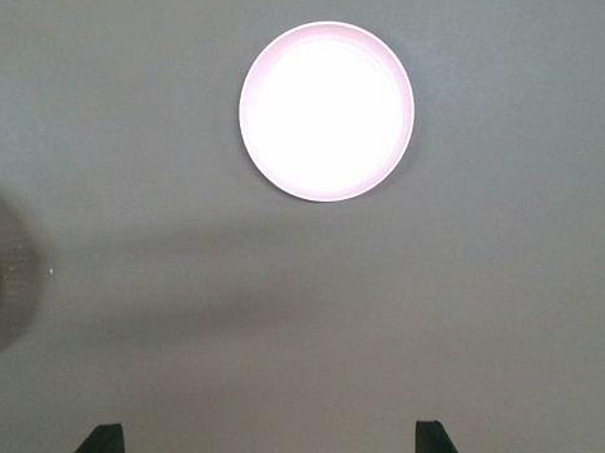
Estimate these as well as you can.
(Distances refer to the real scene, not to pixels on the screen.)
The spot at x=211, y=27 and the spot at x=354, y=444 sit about 55.6 centimeters from each other.
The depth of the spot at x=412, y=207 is 59.9 centimeters.
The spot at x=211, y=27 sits 57.0 centimeters from the camera.
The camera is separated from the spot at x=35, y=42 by 57.7 centimeters.
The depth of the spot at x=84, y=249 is 61.6 centimeters.
